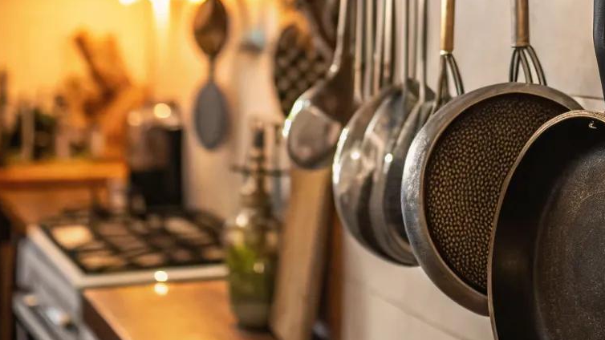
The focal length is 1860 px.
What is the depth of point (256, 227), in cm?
212.3
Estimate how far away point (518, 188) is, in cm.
138.2
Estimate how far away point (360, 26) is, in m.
1.725
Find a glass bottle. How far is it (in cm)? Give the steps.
Pixel: (252, 240)
Edge pixels: (249, 325), (257, 119)
Size in the image = √((257 - 249)² + (325 - 119)²) = 206 px
Real size ≈ 23.3 cm
Distance = focal length · real size / size in the image = 1860 · 23.3 / 206 = 210.4 cm
